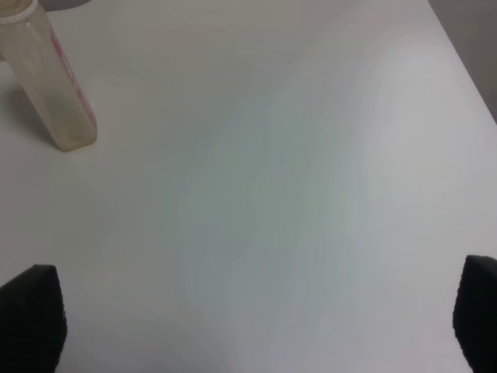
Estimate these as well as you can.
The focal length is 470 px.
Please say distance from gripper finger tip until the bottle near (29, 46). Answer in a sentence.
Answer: The bottle near (29, 46) is located 312 mm from the end effector's fingertips.
